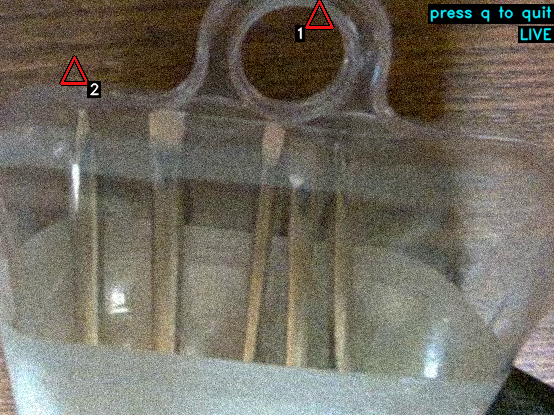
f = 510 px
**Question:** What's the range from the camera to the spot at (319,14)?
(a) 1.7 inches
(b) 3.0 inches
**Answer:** (b)

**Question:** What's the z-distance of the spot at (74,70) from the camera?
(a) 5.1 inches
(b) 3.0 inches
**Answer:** (b)

